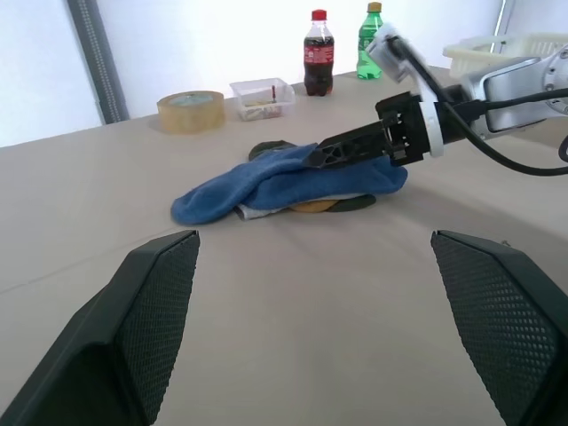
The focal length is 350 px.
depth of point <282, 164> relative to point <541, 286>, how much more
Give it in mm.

Around 299 millimetres deeper.

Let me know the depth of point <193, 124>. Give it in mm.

Around 574 millimetres.

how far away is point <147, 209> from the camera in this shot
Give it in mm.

383 millimetres.

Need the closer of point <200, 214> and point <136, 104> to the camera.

Should be point <200, 214>.

